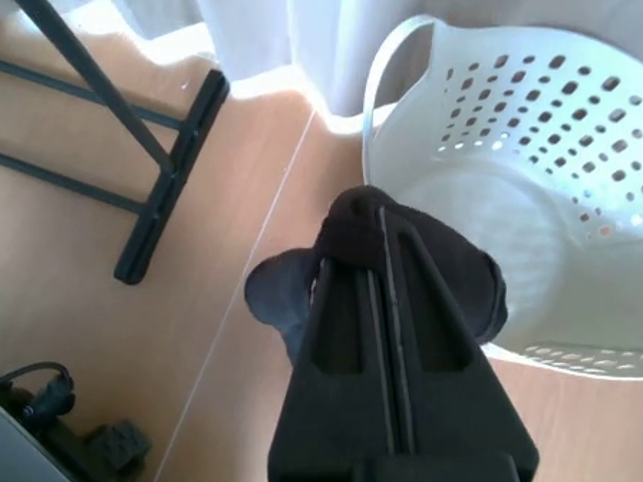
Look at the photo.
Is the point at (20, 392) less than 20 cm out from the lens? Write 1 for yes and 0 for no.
0

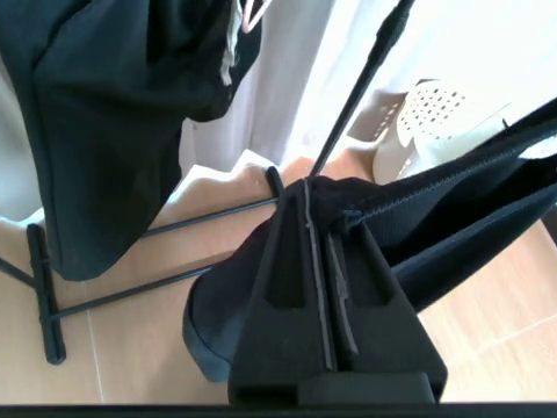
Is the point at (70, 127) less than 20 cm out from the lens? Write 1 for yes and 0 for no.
0

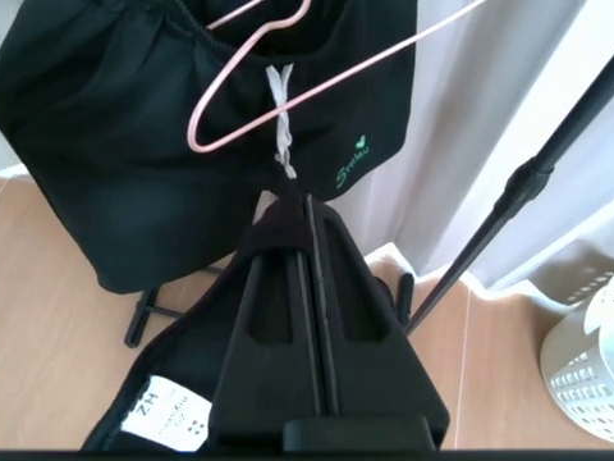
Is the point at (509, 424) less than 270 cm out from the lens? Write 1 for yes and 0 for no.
1

